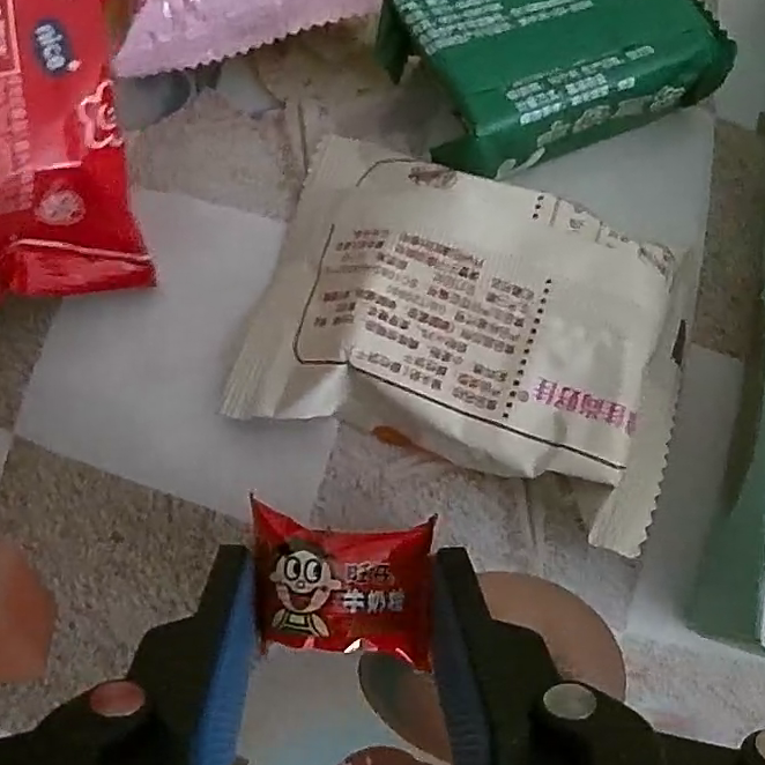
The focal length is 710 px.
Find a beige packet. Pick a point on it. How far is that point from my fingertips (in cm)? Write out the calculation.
Where the fingertips would meet: pixel (340, 575), depth ~ 12.9 cm
Beige packet: pixel (466, 318), depth ~ 12.4 cm
Forward = object depth - fingertip depth = 12.4 - 12.9 = -0.5 cm
Right of the fingertips ~ 2.2 cm
Down from the fingertips ~ -4.7 cm
Distance = sqrt(forward**2 + right**2 + down**2) = sqrt((-0.5)**2 + 2.2**2 + (-4.7)**2) = 5.2 cm
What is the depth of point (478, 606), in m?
0.10
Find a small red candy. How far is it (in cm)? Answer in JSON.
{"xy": [331, 588], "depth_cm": 11.5}
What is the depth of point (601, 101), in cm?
13.0
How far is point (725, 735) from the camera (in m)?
0.12
